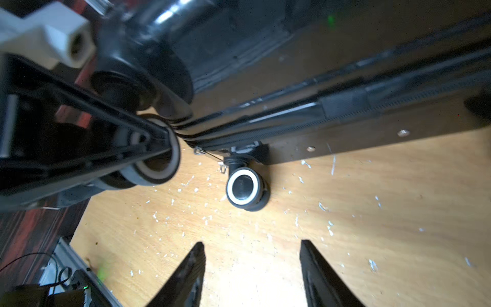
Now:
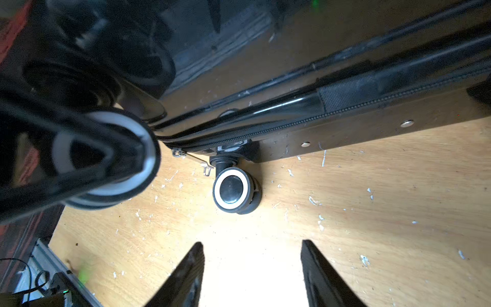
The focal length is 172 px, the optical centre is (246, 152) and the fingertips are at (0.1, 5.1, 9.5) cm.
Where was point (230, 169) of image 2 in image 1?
[242, 169]
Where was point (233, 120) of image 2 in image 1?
[247, 122]
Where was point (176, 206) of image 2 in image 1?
[191, 209]
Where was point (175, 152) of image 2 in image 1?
[196, 151]
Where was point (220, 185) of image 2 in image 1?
[232, 184]
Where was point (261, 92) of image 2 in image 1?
[271, 100]
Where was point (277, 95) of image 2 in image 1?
[285, 103]
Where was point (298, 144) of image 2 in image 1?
[304, 149]
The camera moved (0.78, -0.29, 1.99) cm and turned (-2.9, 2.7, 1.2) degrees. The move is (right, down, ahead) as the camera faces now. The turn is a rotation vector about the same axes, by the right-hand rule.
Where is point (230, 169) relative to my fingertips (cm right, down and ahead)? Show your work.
In image 1: (242, 169)
Lens distortion: small
Corrected for the turn = (242, 169) rotated by (2.9, -2.7, -1.2) degrees = (234, 160)
Shift in y = 160 - 169 = -9 px, too small to triangulate
Depth by eye ≈ 21.7 cm
Right of the camera = (x - centre x) · depth / focal length = (230 - 246) · 21.7 / 172 = -2.0 cm
Down from the camera = (y - centre y) · depth / focal length = (169 - 152) · 21.7 / 172 = 2.1 cm
From the fingertips = (right, down, depth) - fingertips = (-2.0, 2.1, 21.7) - (0.1, 5.1, 9.5) = (-2.1, -3.0, 12.2) cm
Between the fingers? no
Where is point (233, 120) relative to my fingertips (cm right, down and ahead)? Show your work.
In image 1: (247, 122)
Lens distortion: small
Corrected for the turn = (247, 122) rotated by (2.9, -2.7, -1.2) degrees = (238, 113)
Shift in y = 113 - 120 = -7 px, too small to triangulate
Depth by eye ≈ 14.1 cm
Right of the camera = (x - centre x) · depth / focal length = (233 - 246) · 14.1 / 172 = -1.1 cm
Down from the camera = (y - centre y) · depth / focal length = (120 - 152) · 14.1 / 172 = -2.6 cm
From the fingertips = (right, down, depth) - fingertips = (-1.1, -2.6, 14.1) - (0.1, 5.1, 9.5) = (-1.2, -7.7, 4.6) cm
Between the fingers? no
